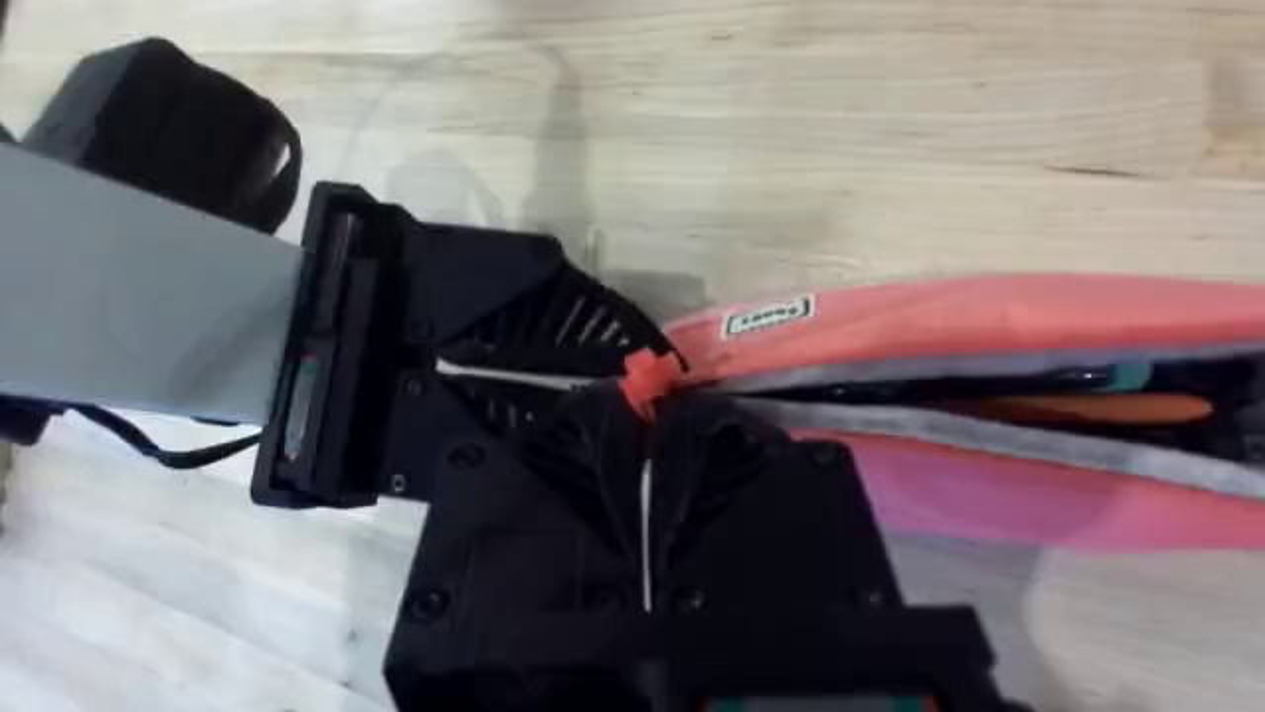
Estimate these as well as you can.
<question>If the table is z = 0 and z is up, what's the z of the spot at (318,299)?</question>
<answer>around 6.5 inches</answer>
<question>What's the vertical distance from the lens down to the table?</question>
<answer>around 12.9 inches</answer>
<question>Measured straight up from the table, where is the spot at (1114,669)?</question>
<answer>around 0.0 inches</answer>
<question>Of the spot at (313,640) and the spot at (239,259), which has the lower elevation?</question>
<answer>the spot at (313,640)</answer>
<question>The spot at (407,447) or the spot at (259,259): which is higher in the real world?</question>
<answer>the spot at (259,259)</answer>
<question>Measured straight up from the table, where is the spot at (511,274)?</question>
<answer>around 5.3 inches</answer>
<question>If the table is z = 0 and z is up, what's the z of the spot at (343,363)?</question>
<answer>around 6.4 inches</answer>
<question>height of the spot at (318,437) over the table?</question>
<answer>around 6.6 inches</answer>
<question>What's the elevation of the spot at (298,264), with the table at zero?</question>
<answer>around 6.7 inches</answer>
